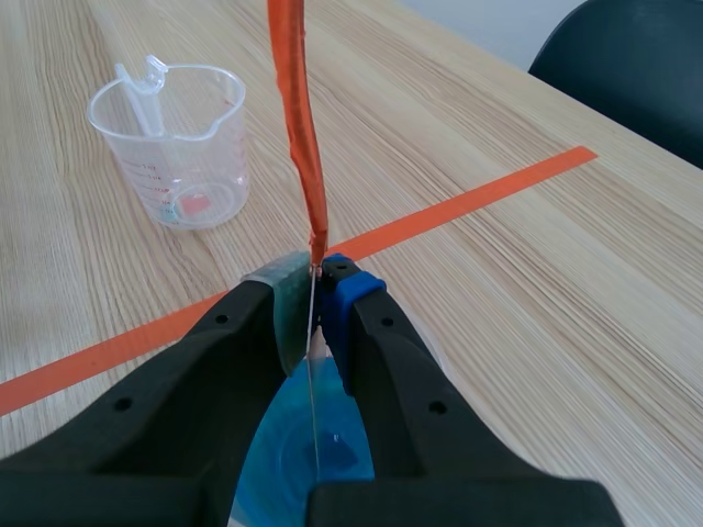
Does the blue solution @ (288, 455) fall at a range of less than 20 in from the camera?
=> yes
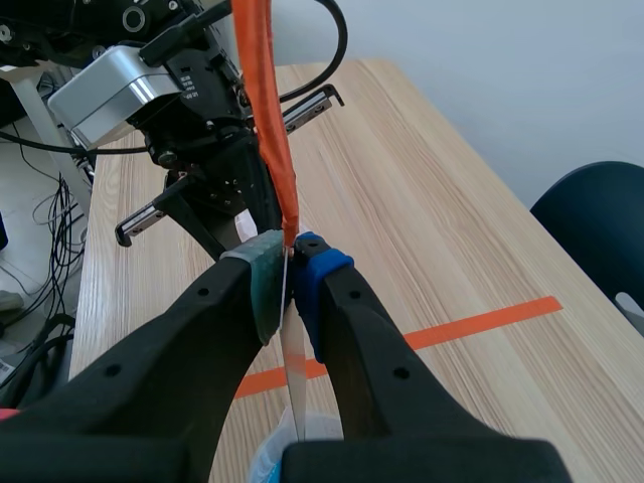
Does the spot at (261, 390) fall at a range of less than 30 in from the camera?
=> yes
